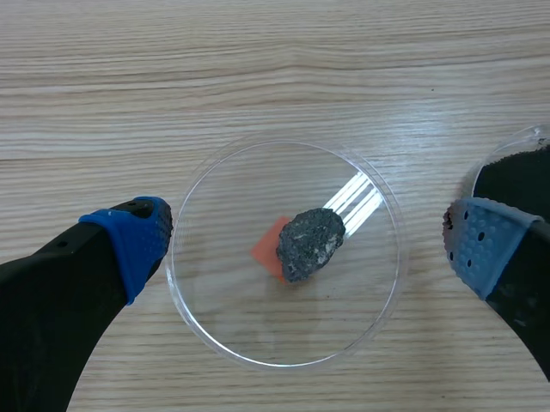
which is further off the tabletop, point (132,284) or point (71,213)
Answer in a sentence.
It's point (132,284).
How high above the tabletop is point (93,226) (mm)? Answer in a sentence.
Its height is 61 millimetres.
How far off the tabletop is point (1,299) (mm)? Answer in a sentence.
Its height is 83 millimetres.
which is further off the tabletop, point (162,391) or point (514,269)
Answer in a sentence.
It's point (514,269).
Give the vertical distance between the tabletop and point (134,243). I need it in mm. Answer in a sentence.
It's 50 millimetres up.
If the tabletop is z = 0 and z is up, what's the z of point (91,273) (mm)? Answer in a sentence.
Its height is 62 millimetres.
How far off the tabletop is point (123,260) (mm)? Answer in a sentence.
Its height is 53 millimetres.
